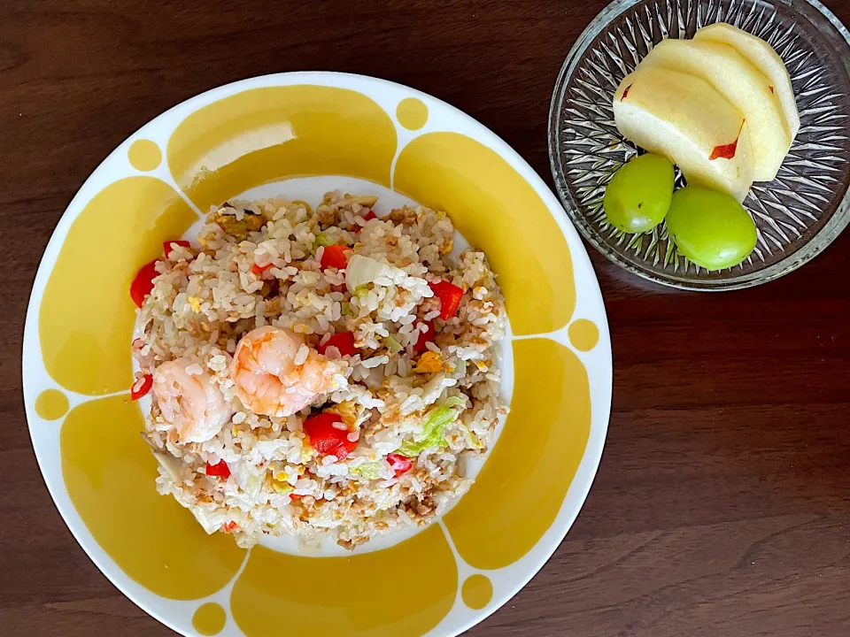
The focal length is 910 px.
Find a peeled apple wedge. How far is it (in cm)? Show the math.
Pixel: (737, 93)
Edge pixels: (682, 40), (786, 153)
Size in the image = √((786 - 682)² + (153 - 40)²) = 154 px
Actual size ≈ 5.9 cm
Depth = focal length · actual size / size in the image = 910 · 5.9 / 154 = 34.9 cm
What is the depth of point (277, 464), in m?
0.359
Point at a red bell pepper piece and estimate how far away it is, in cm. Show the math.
Pixel: (328, 435)
Edge pixels: (308, 418), (348, 454)
Size in the image = √((348 - 308)² + (454 - 418)²) = 54 px
Actual size ≈ 2.1 cm
Depth = focal length · actual size / size in the image = 910 · 2.1 / 54 = 35.4 cm
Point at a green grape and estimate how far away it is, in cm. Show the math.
Pixel: (710, 227)
Edge pixels: (673, 200), (748, 255)
Size in the image = √((748 - 673)² + (255 - 200)²) = 93 px
Actual size ≈ 3.6 cm
Depth = focal length · actual size / size in the image = 910 · 3.6 / 93 = 35.2 cm
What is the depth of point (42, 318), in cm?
36.8
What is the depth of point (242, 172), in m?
0.384
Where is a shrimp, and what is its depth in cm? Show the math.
Pixel: (279, 372)
Edge pixels: (231, 362), (336, 386)
Size in the image = √((336 - 231)² + (386 - 362)²) = 108 px
Actual size ≈ 4.0 cm
Depth = focal length · actual size / size in the image = 910 · 4.0 / 108 = 33.7 cm
